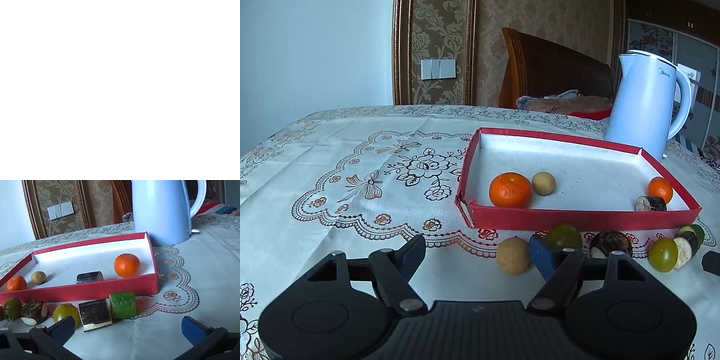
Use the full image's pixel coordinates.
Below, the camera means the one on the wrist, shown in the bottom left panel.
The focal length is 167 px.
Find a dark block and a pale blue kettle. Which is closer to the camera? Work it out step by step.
Dark block: at (95, 317), depth ≈ 17.5 cm
Pale blue kettle: at (160, 200), depth ≈ 35.1 cm
Compare the depths: 17.5 < 35.1
Closer to the camera: dark block
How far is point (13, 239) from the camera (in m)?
0.890
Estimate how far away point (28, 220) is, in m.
0.878
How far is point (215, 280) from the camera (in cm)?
23.3
